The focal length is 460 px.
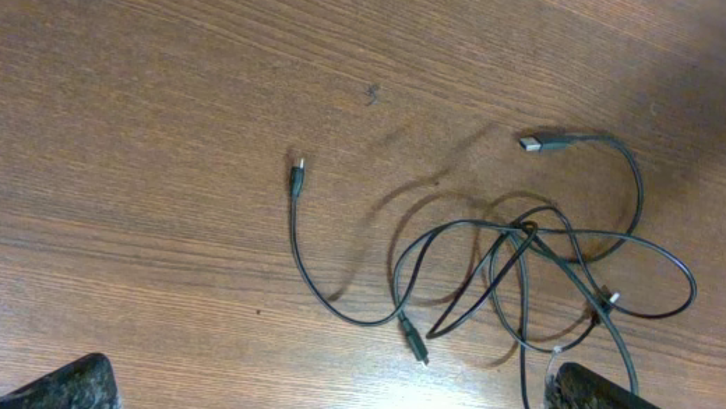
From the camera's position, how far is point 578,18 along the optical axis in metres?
0.39

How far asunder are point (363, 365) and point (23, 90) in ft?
0.98

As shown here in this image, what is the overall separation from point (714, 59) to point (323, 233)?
40.4 centimetres

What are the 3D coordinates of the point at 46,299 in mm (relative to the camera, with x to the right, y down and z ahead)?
(-205, 61, 280)

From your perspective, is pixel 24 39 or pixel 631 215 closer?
pixel 24 39

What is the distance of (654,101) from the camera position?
421mm

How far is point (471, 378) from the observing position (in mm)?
379

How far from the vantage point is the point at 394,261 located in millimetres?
353

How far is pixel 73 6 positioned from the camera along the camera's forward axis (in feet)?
0.91

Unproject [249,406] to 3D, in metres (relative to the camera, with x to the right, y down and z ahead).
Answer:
(-0.084, 0.149, 0.323)

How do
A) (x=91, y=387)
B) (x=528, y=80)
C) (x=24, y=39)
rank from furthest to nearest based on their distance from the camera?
(x=528, y=80), (x=24, y=39), (x=91, y=387)

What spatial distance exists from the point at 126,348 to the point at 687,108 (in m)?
0.52

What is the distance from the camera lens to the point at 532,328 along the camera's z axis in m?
0.40

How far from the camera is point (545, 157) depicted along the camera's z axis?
38.9 centimetres

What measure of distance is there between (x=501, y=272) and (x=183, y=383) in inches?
10.29

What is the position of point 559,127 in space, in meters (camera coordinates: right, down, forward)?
(0.165, -0.064, 0.392)

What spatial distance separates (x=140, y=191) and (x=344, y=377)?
0.660 ft

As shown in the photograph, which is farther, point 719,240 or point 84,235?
point 719,240

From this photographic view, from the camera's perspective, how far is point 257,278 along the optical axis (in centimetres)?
32.1

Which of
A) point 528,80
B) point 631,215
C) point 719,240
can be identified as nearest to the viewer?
point 528,80

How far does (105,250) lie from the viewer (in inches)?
11.41

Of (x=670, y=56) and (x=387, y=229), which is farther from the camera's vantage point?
(x=670, y=56)

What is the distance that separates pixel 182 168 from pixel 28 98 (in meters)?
0.10
